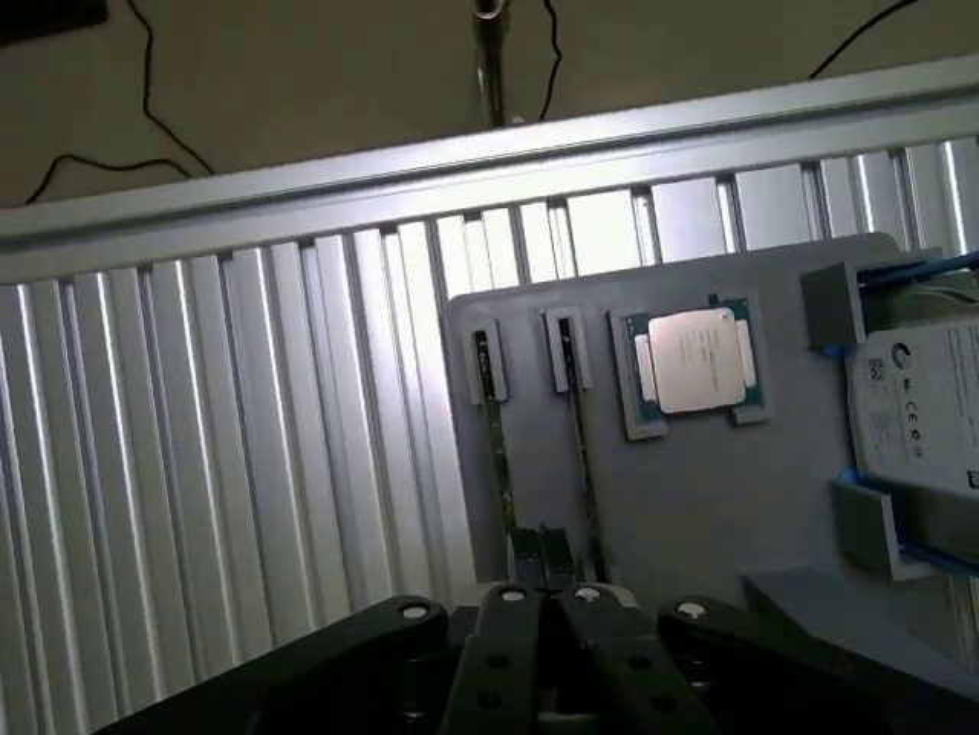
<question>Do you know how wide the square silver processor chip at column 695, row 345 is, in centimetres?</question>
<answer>3.8 cm</answer>
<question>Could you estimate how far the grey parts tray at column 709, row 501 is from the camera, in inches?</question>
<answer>10.6 in</answer>
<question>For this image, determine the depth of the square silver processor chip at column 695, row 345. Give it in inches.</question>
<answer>10.1 in</answer>
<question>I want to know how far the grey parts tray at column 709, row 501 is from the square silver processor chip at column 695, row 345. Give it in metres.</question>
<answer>0.071 m</answer>
